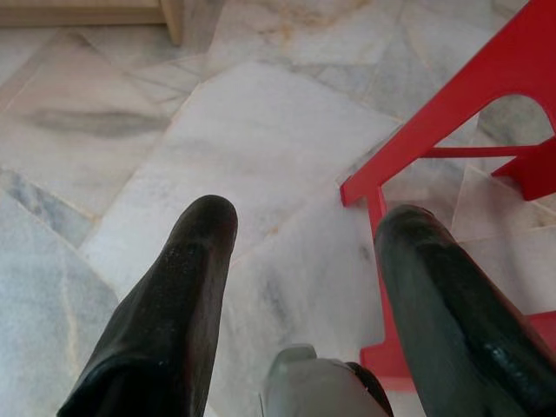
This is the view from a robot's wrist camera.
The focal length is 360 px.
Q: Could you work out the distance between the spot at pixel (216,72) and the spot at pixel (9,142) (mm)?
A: 402 mm
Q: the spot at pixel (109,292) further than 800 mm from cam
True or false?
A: false
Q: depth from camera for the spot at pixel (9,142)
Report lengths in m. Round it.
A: 0.63 m
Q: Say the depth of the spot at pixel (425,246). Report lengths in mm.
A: 76 mm
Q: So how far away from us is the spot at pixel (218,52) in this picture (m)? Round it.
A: 0.74 m
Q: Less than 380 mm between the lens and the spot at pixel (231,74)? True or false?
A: false
